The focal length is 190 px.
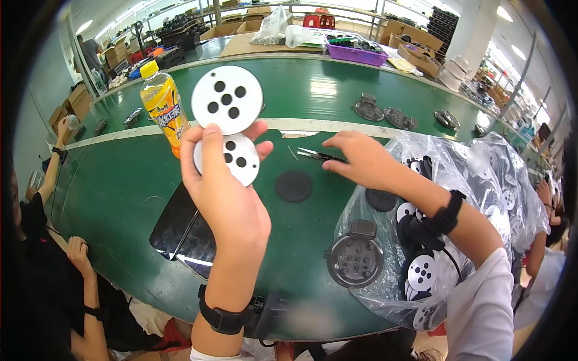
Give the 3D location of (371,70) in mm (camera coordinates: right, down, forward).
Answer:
(339, -476, 673)

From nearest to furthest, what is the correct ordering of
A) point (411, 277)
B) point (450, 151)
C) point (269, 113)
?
1. point (411, 277)
2. point (450, 151)
3. point (269, 113)

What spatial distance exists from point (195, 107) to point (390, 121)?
477 millimetres

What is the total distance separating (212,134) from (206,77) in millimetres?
54

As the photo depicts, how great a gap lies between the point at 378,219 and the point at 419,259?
10.6 cm

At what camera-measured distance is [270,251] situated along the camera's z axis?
266 millimetres

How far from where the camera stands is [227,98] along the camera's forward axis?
14.4 cm

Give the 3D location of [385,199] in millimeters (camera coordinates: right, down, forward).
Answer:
(166, 41, 311)

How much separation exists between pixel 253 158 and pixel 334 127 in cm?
27.9

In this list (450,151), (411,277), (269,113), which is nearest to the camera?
(411,277)

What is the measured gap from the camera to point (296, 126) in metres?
0.399

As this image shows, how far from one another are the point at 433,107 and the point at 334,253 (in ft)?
3.587

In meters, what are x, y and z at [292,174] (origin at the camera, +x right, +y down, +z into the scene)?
(-0.004, -0.005, 0.334)

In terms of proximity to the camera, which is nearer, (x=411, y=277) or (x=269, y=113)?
(x=411, y=277)

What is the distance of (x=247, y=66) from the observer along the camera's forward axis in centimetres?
89.3

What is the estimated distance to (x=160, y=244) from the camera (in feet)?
0.793

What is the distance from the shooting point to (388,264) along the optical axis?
0.250 meters

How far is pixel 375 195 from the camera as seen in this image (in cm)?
31.5

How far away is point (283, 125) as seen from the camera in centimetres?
40.1

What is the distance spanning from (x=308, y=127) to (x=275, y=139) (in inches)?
3.15

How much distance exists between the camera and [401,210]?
11.64 inches

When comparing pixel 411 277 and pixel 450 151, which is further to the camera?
pixel 450 151
